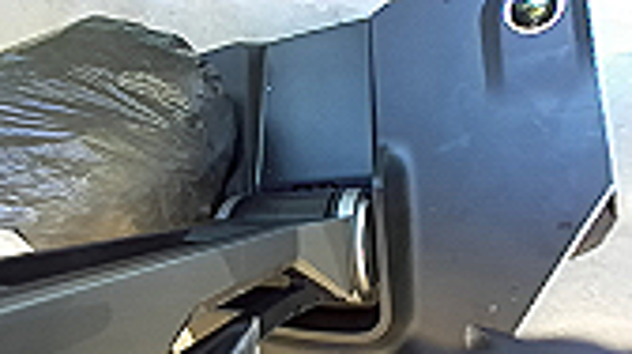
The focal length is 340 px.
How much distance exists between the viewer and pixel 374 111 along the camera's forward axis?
437 mm

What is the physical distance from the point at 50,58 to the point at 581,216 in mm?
513

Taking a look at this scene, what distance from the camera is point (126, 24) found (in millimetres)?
347

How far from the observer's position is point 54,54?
0.969 feet

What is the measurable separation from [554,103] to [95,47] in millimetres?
457

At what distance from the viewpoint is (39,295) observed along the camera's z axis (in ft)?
0.362

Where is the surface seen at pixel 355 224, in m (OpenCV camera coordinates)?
(0.039, 0.046, 0.331)

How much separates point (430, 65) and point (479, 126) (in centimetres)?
9.2

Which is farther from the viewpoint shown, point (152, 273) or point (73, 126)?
point (73, 126)

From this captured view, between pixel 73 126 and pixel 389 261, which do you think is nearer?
pixel 73 126

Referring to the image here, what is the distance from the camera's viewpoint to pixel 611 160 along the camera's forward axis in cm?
33.1

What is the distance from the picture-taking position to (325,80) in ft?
1.644

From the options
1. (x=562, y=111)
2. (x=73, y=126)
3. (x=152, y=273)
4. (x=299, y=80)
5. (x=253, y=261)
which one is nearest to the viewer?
(x=152, y=273)

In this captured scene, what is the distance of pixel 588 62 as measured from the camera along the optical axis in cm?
34.2

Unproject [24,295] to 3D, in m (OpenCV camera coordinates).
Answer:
(-0.093, 0.038, 0.108)

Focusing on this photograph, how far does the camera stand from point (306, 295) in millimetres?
281

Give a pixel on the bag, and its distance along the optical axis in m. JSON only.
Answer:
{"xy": [103, 133], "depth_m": 0.292}

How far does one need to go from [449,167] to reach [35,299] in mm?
370
